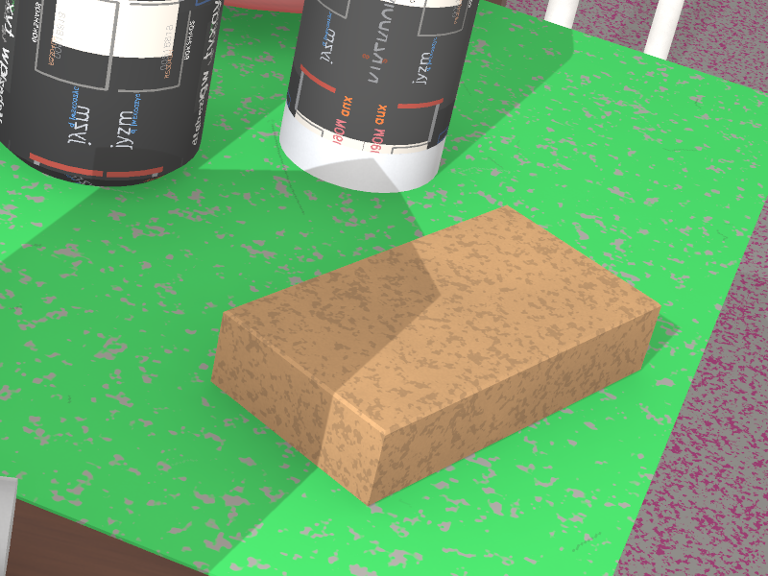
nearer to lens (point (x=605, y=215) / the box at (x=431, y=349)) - The box at (x=431, y=349).
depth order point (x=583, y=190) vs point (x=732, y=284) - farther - Point (x=732, y=284).
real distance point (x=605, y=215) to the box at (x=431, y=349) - 153 mm.
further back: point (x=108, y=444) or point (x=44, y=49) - Point (x=44, y=49).
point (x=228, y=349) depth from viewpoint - 526 mm.
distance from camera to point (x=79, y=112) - 590 mm.
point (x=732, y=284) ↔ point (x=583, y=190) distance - 1324 mm.
